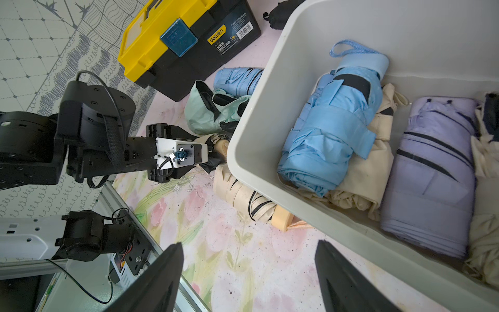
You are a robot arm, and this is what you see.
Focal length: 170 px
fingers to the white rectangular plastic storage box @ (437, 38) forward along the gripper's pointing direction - 13.5 centimeters
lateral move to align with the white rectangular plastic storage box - right by 18.2 centimeters
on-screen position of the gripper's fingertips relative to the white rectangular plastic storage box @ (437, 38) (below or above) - below
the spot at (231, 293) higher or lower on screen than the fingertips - lower
